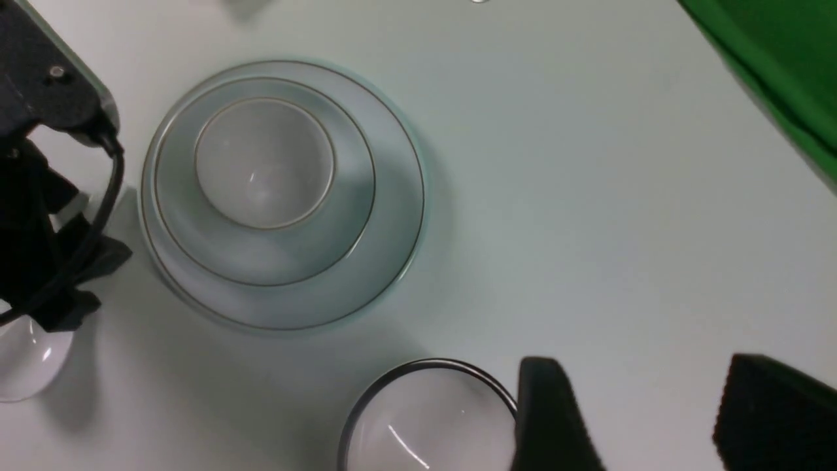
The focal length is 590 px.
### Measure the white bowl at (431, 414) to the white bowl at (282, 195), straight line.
6.4 inches

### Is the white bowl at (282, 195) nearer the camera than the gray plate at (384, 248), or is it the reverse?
The white bowl

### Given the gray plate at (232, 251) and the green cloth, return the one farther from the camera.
The green cloth

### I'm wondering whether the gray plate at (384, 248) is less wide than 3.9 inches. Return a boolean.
False

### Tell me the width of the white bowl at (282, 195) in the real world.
7.1 inches

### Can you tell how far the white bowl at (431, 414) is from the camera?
14.6 inches

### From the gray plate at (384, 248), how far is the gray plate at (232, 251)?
3.8 inches

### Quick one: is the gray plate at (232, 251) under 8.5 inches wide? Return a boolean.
True

